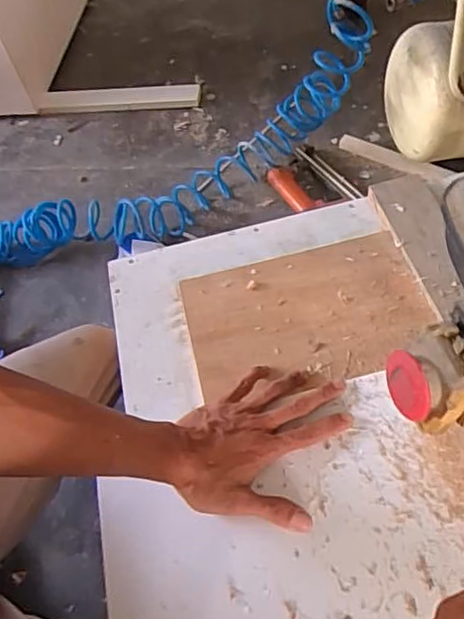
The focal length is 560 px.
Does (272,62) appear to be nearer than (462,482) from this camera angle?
No

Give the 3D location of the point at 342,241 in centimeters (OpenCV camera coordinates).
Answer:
(14.1, -8.7, 70.2)

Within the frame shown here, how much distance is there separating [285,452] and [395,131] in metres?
0.69

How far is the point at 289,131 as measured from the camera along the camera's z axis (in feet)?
3.51

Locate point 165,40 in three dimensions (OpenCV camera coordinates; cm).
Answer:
(-17.6, -71.0, 143.7)

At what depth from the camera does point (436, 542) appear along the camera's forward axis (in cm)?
49.1

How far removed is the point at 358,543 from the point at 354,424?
0.11m

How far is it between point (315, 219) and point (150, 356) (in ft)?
0.93

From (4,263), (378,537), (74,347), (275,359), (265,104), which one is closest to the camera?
(378,537)

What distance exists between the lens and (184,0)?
1.51m

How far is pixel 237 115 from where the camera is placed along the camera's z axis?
1223mm

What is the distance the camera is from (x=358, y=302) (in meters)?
0.65

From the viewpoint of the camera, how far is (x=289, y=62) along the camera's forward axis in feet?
4.12

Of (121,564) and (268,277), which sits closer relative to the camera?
(121,564)

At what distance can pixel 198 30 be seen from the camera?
1.43 metres

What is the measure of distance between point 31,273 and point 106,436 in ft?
2.12

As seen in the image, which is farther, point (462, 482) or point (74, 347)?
point (74, 347)

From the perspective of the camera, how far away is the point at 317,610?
0.47m

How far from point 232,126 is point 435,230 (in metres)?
0.67

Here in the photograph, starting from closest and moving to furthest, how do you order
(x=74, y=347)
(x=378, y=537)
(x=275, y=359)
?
(x=378, y=537) → (x=275, y=359) → (x=74, y=347)

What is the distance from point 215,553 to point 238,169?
31.36 inches

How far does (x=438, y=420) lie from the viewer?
1.063 feet

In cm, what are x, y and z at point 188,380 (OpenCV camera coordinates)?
(-4.8, 7.9, 63.3)
